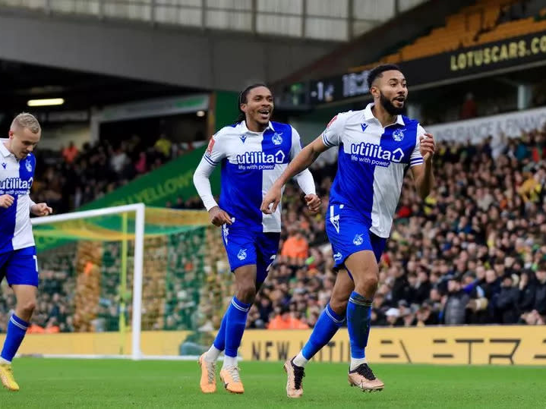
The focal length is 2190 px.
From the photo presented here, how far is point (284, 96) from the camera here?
61.2 meters

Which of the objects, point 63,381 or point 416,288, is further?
point 416,288

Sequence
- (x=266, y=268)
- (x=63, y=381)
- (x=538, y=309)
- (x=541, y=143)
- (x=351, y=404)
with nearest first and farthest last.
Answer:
1. (x=351, y=404)
2. (x=266, y=268)
3. (x=63, y=381)
4. (x=538, y=309)
5. (x=541, y=143)

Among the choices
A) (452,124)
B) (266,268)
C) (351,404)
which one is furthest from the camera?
(452,124)

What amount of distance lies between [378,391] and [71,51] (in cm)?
4590

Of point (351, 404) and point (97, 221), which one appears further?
point (97, 221)

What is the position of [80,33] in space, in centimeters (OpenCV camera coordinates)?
(-551, -490, 6269)

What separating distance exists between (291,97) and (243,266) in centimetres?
4287

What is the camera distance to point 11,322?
19.4 m

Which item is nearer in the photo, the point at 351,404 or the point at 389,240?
the point at 351,404

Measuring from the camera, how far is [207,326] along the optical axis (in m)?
39.3

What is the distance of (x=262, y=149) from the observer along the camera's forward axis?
61.0 ft

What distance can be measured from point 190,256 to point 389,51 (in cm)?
2557

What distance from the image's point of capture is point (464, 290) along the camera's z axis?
125ft

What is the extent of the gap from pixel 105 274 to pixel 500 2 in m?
22.6

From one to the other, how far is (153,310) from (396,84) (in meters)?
22.0

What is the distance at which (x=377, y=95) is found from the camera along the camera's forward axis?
56.1ft

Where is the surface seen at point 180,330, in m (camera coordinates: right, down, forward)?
(-1.67, 2.27, 39.33)

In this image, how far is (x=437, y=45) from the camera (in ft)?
194

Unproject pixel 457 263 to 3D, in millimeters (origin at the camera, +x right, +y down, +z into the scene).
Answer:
(3425, 1099, 40645)

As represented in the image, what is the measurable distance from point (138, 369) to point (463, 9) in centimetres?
3528

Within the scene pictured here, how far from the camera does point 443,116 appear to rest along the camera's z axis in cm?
5921

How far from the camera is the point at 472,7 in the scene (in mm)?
62377
